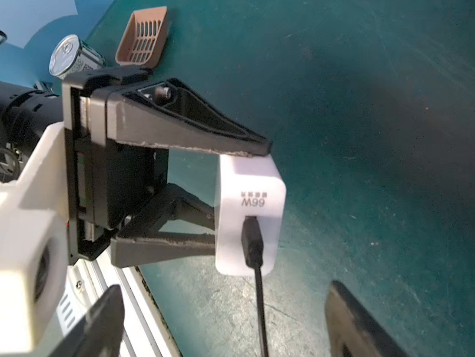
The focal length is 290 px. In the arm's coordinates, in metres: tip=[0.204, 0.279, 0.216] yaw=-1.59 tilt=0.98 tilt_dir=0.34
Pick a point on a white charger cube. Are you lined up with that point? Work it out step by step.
White charger cube: at (251, 186)
Spot straight below the gripper: (328, 291)
Offset right in the picture ≈ 0.004 m
Offset up in the picture ≈ 0.042 m
Picture right, in the arm's axes = (cos(yaw), sin(yaw)) = (cos(-1.59), sin(-1.59)) = (-0.019, -1.000)
Picture up, in the arm's axes = (-sin(yaw), cos(yaw)) = (1.000, -0.019)
Move = offset right × picture right + offset up × picture up = 0.004 × (-0.019, -1.000) + 0.042 × (1.000, -0.019) = (0.042, -0.005) m
Goal = tip + move = (0.204, 0.279) + (0.042, -0.005) = (0.246, 0.274) m
Length of the move = √(0.042² + (-0.005)²) = 0.042 m
Lined up (within 0.02 m)? 0.042 ≥ 0.02, so no
